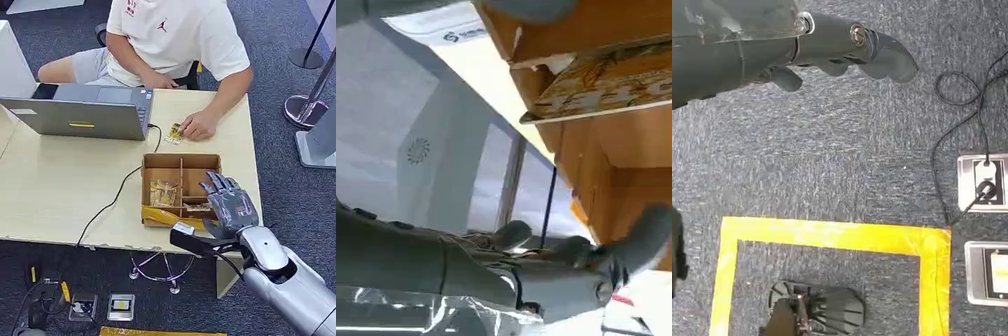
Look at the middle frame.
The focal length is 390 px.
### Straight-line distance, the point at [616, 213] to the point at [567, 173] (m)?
0.059 m or so.

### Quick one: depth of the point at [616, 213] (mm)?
Somewhere near 240 mm.

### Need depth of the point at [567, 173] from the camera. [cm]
I'd estimate 20.2 cm.

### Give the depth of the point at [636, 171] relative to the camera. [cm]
Approximately 24.5 cm.

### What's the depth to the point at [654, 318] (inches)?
26.4 in or so.

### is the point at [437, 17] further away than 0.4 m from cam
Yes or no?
no

